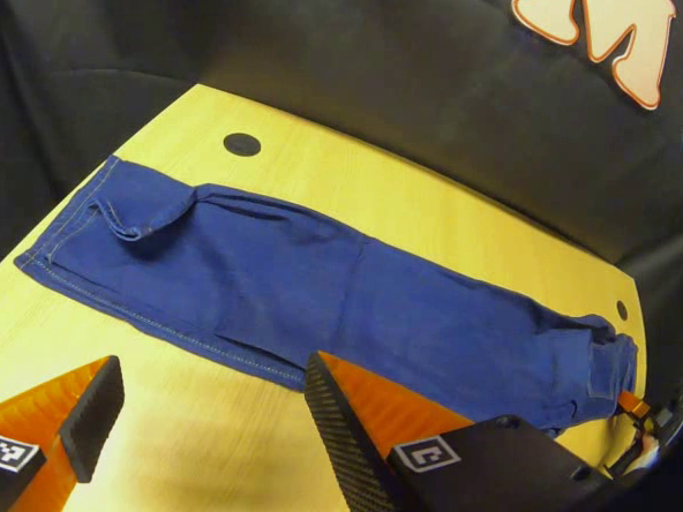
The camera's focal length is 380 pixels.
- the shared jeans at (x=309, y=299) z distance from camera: 359 mm
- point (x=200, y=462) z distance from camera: 243 mm
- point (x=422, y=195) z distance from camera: 554 mm
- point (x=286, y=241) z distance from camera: 387 mm
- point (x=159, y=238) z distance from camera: 336 mm
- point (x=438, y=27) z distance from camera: 377 mm
